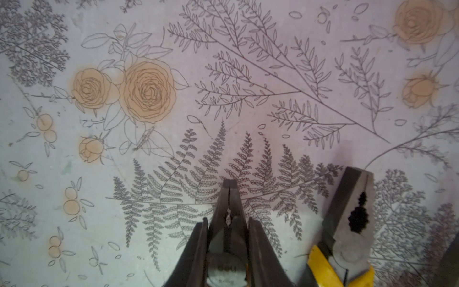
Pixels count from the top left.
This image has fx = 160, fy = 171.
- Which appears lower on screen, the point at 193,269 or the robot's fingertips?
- The point at 193,269.
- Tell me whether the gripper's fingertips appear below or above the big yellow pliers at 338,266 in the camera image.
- Above.
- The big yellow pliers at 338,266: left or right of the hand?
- Right.
